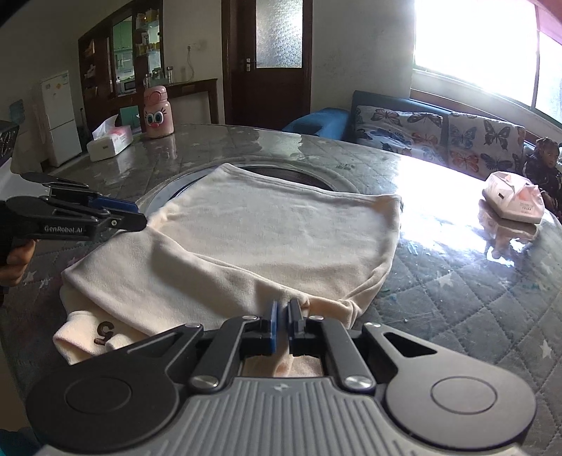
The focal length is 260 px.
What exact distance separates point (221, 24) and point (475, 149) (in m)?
2.327

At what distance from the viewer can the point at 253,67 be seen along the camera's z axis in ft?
6.918

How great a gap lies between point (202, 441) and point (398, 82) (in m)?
2.092

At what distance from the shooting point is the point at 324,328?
89 mm

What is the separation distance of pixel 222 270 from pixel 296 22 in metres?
2.551

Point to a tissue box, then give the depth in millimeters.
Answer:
[109,141], 505 millimeters

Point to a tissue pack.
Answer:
(514, 202)

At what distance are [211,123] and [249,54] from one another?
31.36 inches

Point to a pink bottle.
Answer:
(156,113)

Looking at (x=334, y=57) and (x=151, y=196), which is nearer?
(x=151, y=196)

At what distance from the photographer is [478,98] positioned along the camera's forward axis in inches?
63.40

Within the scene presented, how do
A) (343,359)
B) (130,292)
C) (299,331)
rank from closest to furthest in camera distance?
1. (343,359)
2. (299,331)
3. (130,292)

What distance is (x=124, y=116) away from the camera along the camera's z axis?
114.57 inches

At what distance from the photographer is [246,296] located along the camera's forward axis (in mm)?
166

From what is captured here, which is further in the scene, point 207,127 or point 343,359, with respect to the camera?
point 207,127

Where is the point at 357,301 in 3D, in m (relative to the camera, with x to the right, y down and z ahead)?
(0.057, 0.044, 0.187)

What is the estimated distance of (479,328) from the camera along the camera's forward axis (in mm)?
169

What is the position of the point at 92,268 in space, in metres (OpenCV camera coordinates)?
(-0.167, 0.023, 0.188)

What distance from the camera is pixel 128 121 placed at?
10.029 feet

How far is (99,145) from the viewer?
0.502m
